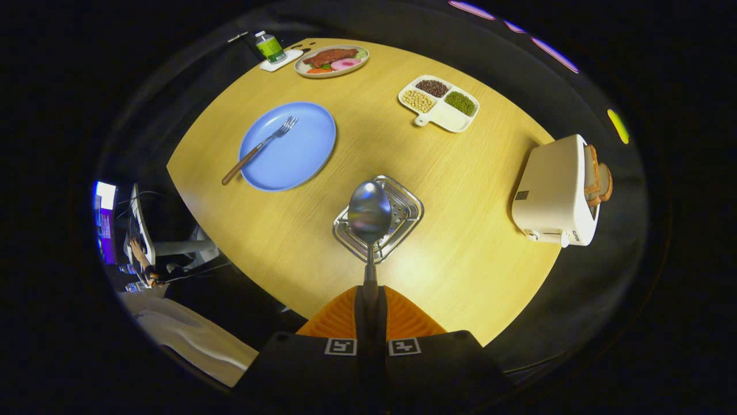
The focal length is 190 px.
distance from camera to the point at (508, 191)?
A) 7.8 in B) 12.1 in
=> B
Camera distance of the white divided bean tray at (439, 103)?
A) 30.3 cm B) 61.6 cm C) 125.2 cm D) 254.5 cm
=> A
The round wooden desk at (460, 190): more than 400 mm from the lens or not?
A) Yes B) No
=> B
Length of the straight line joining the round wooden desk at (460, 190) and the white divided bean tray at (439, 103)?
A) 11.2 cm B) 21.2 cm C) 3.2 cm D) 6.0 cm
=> B
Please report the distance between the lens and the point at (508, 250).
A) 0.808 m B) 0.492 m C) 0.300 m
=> C
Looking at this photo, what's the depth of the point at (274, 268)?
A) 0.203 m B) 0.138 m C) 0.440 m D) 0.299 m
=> D
